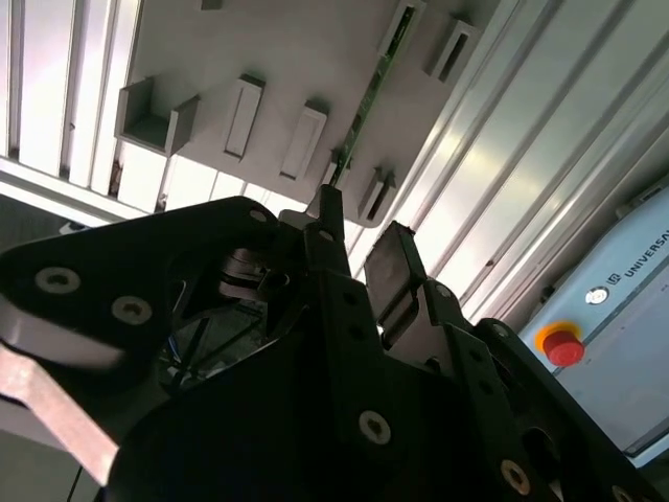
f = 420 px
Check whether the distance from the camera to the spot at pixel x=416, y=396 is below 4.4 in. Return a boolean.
true
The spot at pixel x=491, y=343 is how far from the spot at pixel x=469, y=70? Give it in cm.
It comes to 22.4 cm.
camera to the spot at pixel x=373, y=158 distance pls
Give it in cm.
I'd say 30.8 cm.
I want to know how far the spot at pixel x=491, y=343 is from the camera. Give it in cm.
It's about 11.9 cm away.
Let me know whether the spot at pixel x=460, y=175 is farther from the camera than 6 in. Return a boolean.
true
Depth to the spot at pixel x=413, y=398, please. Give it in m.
That's 0.084 m.
